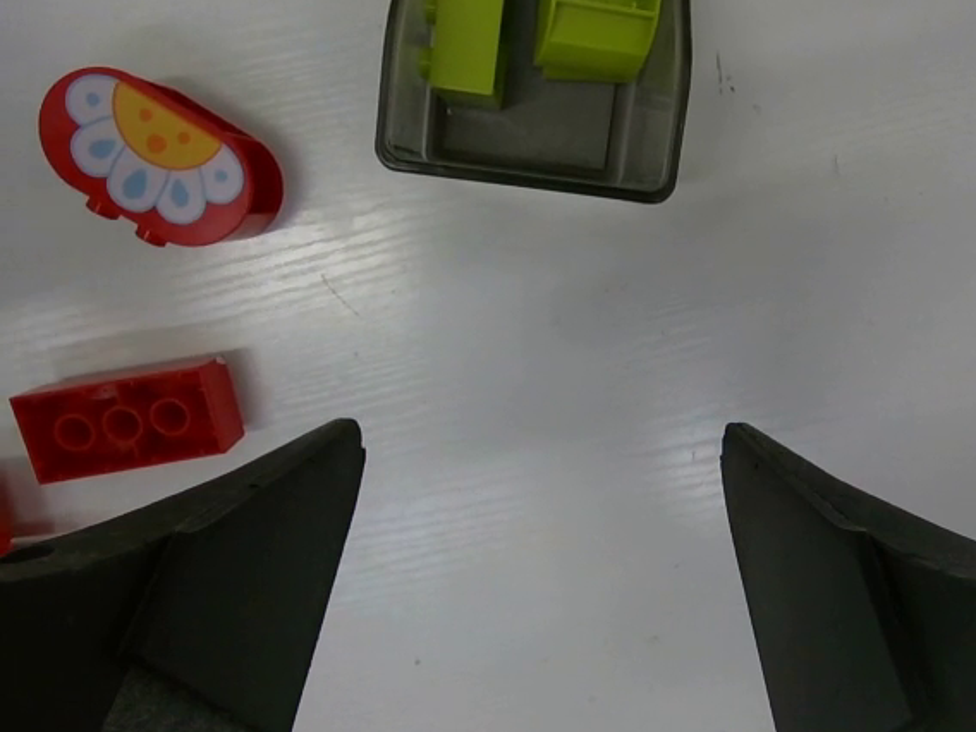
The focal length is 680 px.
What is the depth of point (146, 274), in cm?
23.6
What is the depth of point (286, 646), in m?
0.111
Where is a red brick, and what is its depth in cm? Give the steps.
Location: (124, 420)
Edges: (120, 374), (136, 467)
Size in pixels = sqrt((136 - 120)**2 + (467 - 374)**2) = 94 px
Real size ~ 3.3 cm
Distance from the camera = focal length * real size / size in pixels = 680 * 3.3 / 94 = 23.9 cm
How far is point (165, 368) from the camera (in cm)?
24.4
